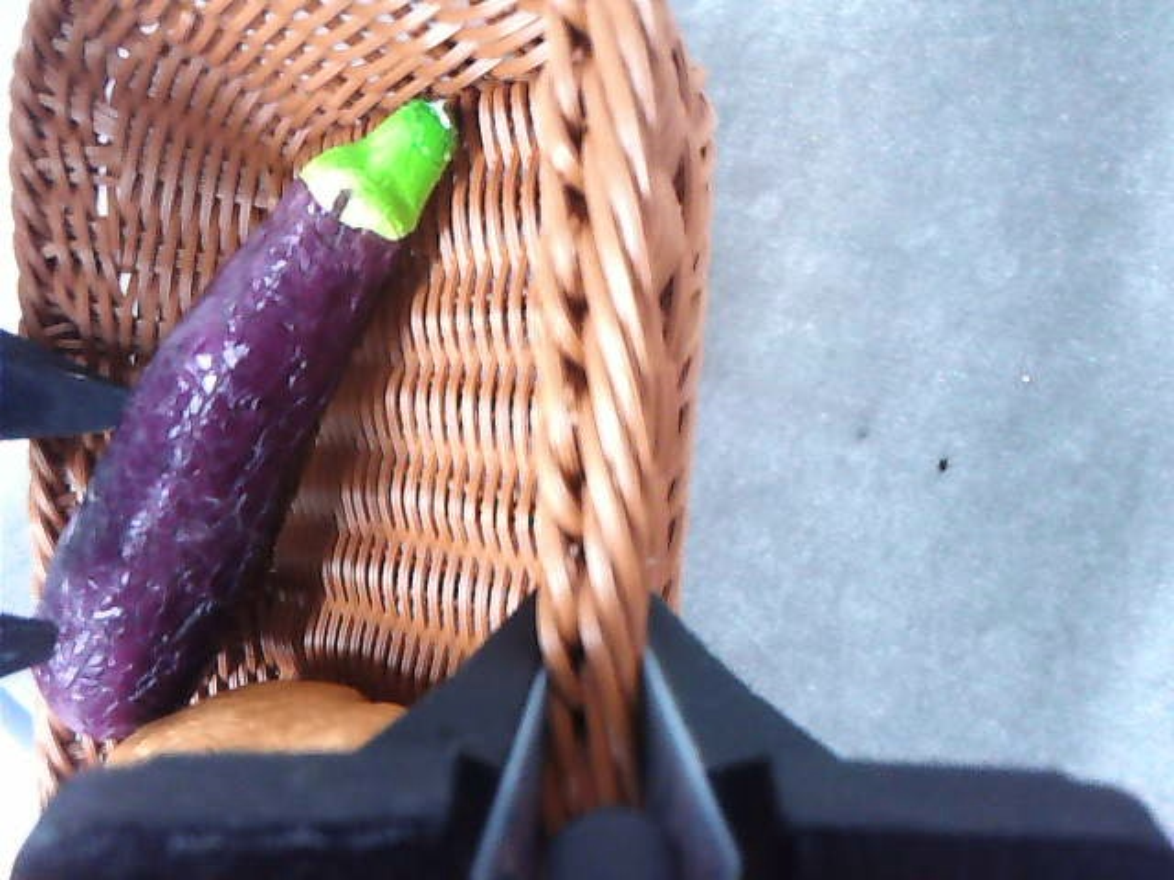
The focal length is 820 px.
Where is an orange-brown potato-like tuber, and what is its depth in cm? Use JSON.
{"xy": [257, 723], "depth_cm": 17.3}
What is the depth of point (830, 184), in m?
0.27
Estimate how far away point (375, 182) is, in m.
0.18
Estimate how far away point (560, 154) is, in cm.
10.4
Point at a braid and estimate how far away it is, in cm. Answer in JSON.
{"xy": [587, 681], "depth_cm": 9.9}
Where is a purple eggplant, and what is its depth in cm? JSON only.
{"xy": [204, 475], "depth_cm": 18.4}
